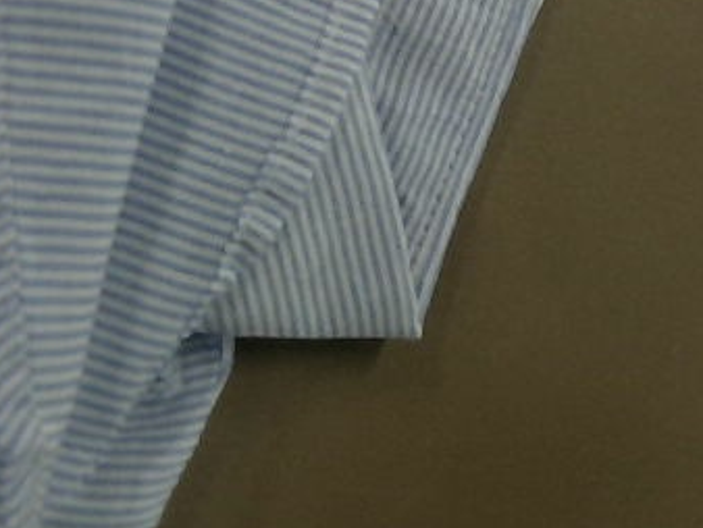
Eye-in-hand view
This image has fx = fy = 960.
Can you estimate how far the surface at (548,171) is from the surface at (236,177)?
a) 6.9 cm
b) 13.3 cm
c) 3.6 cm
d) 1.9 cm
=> a)
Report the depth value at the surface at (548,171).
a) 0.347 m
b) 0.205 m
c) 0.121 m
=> b)
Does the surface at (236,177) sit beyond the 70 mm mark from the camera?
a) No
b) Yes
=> b)
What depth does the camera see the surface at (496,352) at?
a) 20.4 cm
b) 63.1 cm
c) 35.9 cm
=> a)
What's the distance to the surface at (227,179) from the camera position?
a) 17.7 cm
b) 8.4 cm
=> a)
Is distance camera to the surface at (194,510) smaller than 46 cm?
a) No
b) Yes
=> b)
